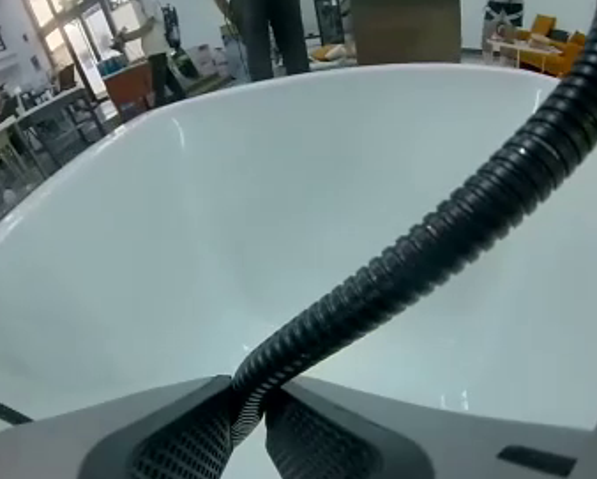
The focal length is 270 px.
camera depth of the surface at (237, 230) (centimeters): 49.3
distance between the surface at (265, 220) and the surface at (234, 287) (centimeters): 16.3
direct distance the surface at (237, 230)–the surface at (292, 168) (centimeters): 15.6
